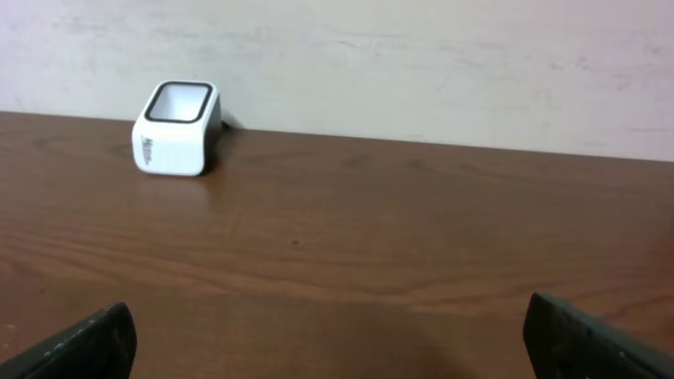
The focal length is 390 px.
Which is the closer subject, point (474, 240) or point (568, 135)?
point (474, 240)

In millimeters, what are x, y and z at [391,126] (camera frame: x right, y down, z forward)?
(83, -96, 597)

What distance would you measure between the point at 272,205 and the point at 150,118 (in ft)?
0.61

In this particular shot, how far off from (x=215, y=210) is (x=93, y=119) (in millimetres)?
344

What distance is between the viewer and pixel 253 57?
21.74 inches

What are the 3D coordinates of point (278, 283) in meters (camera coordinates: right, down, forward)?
(-0.051, 0.081, 0.331)

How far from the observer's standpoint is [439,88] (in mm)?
564

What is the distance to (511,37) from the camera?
1.721ft

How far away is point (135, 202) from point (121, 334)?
37.8cm

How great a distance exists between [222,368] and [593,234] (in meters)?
0.40

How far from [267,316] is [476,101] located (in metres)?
0.44

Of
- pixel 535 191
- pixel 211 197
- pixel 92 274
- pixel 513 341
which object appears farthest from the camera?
pixel 535 191

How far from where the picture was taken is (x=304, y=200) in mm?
445

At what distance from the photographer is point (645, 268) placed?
38.3cm

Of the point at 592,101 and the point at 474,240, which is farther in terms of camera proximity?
the point at 592,101

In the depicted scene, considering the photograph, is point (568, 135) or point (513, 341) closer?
point (513, 341)

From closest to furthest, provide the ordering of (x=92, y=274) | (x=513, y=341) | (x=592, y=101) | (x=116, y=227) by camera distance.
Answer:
(x=513, y=341) → (x=92, y=274) → (x=116, y=227) → (x=592, y=101)

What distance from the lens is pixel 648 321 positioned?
32.4cm

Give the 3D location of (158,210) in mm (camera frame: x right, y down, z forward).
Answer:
(-193, 23, 409)

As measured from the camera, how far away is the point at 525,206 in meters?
0.47

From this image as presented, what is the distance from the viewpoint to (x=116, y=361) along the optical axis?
8.2 centimetres

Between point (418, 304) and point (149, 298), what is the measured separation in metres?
0.22

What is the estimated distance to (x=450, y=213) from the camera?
44.1 centimetres
